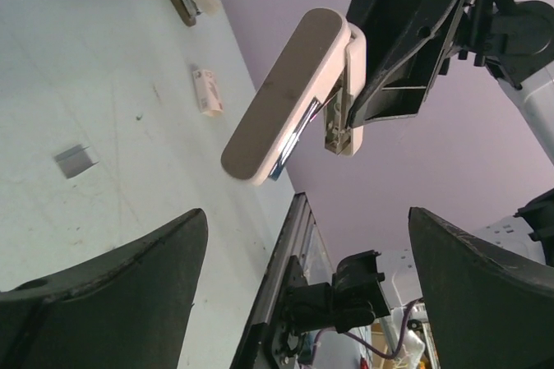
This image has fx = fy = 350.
claw tip to the stapler seen at (312, 85) distance	2.7 inches.
sideways alignment to the small white box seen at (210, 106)	Left by 4.7 inches.
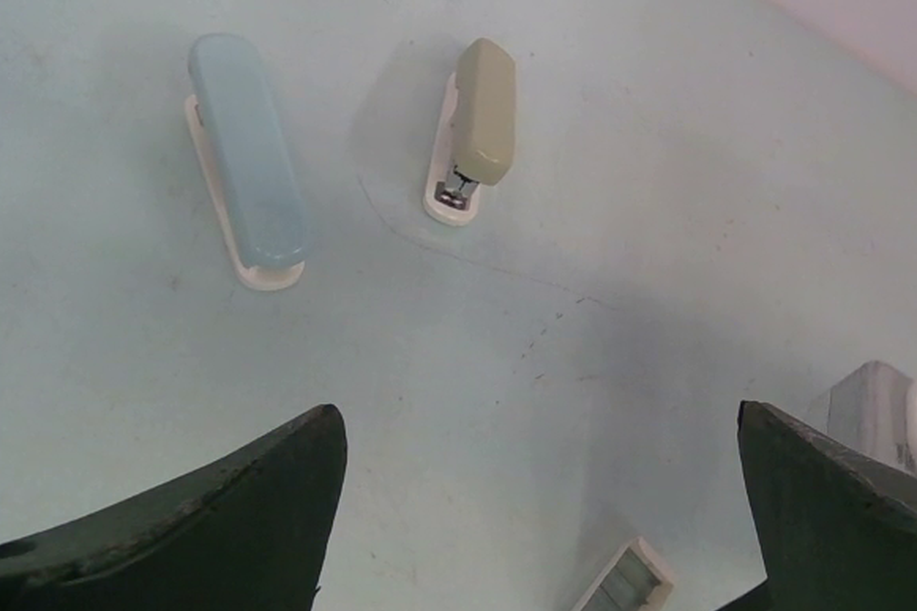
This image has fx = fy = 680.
claw tip to the pale blue oblong plastic stapler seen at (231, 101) distance	8.8 inches.
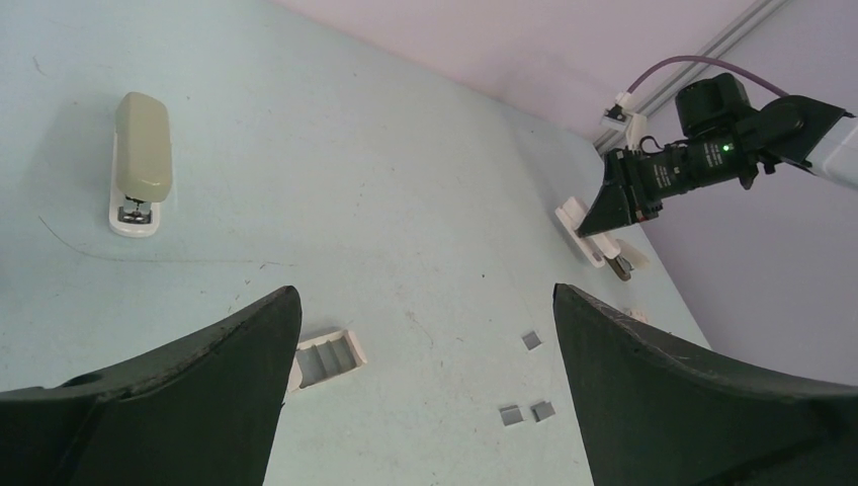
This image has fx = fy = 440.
claw tip to the stapler seen at (141, 181) distance	8.7 inches.
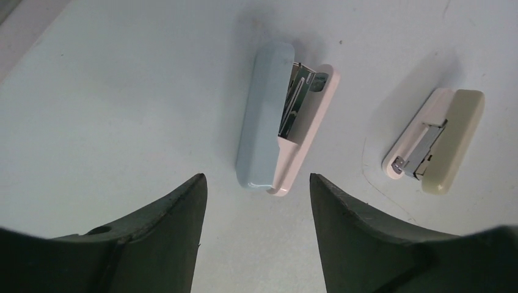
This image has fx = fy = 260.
claw tip to the stapler seen at (292, 88) distance	2.8 inches.
